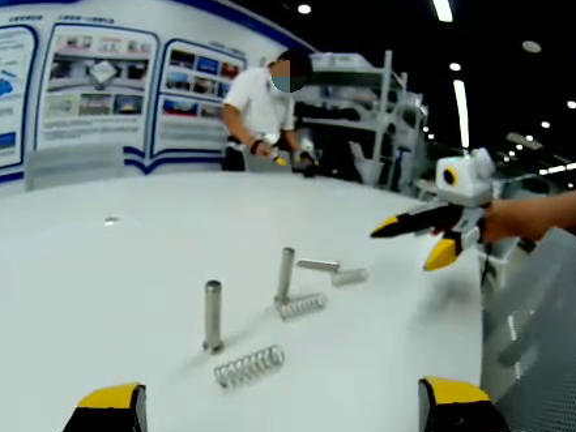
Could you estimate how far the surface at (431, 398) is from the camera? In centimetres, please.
I'd estimate 7.5 centimetres.
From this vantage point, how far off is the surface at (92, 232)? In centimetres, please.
37.8 centimetres or so.
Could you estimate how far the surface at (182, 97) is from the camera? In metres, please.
That's 2.174 metres.
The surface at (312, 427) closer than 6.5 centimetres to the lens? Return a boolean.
false
